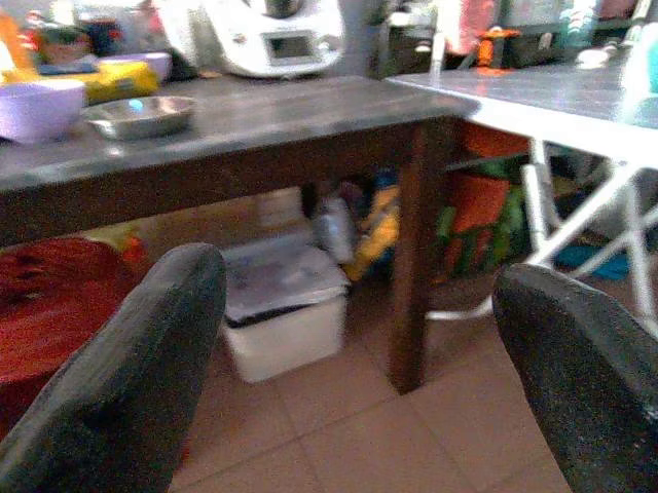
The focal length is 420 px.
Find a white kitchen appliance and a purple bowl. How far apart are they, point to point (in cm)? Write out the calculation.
White kitchen appliance: at (270, 38), depth ≈ 89.3 cm
Purple bowl: at (158, 61), depth ≈ 90.3 cm
Gap across the image ≈ 25.0 cm
Depth gap = 90.3 - 89.3 = 1.0 cm
Distance = √(gap across the image² + depth gap²) = √(25.0² + 1.0²) = 25.0 cm
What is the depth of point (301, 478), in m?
0.86
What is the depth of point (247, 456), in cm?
90.4
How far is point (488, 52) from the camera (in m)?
0.94
